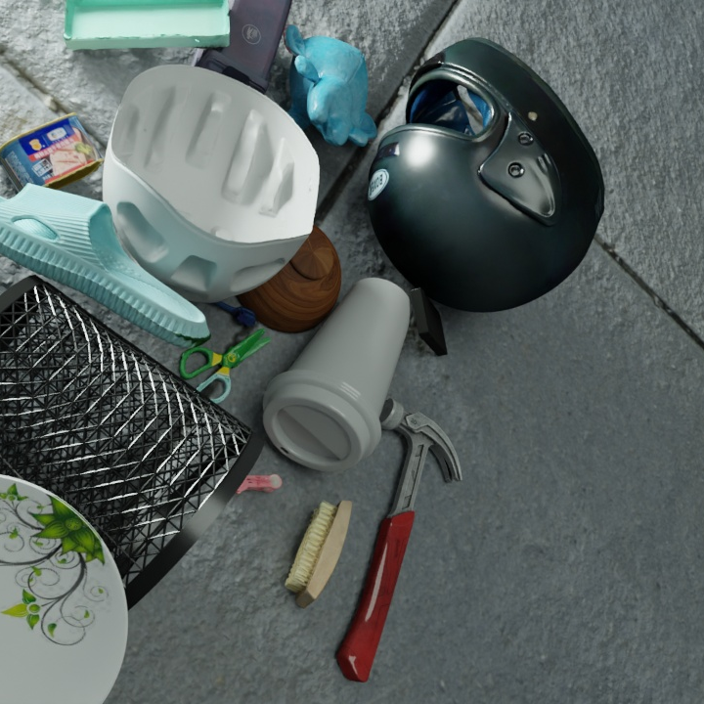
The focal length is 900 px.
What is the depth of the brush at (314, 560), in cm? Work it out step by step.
Edges: (341, 500), (299, 606)
Physical size across the line of sight ≈ 12.1 cm
Size in pixels = sqrt((341 - 299)^2 + (606 - 500)^2) = 114 px
Distance from the camera = focal length * physical size / size in pixels = 900 * 12.1 / 114 = 95.5 cm
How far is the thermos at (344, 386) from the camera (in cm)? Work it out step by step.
Edges: (409, 296), (277, 450)
Physical size across the line of sight ≈ 22.6 cm
Size in pixels = sqrt((409 - 277)^2 + (450 - 296)^2) = 203 px
Distance from the camera = focal length * physical size / size in pixels = 900 * 22.6 / 203 = 100.2 cm
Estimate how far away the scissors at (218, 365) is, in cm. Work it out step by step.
Edges: (264, 328), (210, 400)
Physical size across the line of sight ≈ 10.0 cm
Size in pixels = sqrt((264 - 210)^2 + (400 - 328)^2) = 90 px
Distance from the camera = focal length * physical size / size in pixels = 900 * 10.0 / 90 = 100.0 cm
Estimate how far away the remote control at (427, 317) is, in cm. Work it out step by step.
Edges: (420, 289), (433, 353)
Physical size across the line of sight ≈ 8.0 cm
Size in pixels = sqrt((433 - 420)^2 + (353 - 289)^2) = 65 px
Distance from the camera = focal length * physical size / size in pixels = 900 * 8.0 / 65 = 110.8 cm
